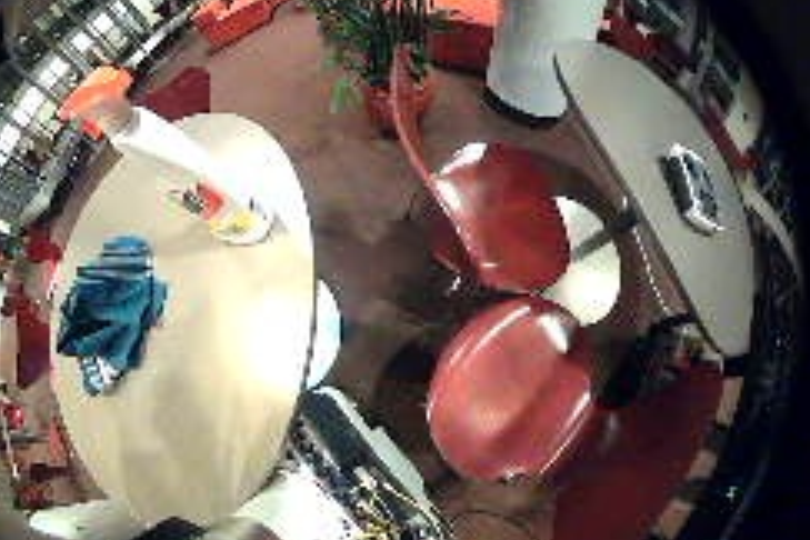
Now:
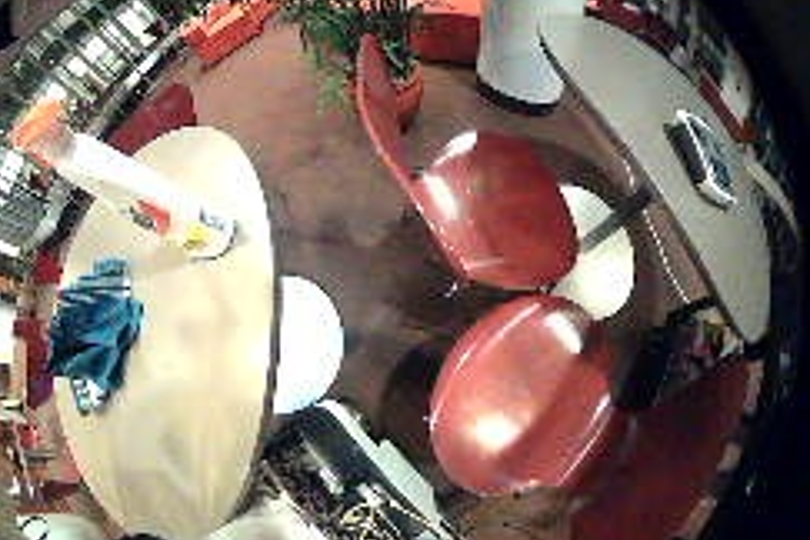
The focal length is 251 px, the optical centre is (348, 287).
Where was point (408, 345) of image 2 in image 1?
[403, 337]
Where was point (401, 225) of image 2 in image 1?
[402, 223]
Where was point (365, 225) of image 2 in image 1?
[366, 221]
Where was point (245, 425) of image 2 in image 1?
[276, 410]
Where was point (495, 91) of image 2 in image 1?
[499, 101]
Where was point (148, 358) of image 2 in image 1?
[170, 339]
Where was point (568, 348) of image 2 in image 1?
[555, 348]
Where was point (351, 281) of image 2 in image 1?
[351, 274]
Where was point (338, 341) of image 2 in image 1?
[335, 331]
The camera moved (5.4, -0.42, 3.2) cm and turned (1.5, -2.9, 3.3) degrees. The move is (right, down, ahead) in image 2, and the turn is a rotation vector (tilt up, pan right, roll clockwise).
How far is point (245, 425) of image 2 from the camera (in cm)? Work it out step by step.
Match in image 1: (276, 410)
Lens distortion: too large to triangulate
Estimated depth ≈ 24.5 cm
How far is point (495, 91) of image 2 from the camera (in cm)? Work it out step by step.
Match in image 1: (499, 101)
Lens distortion: too large to triangulate
Estimated depth ≈ 100.2 cm
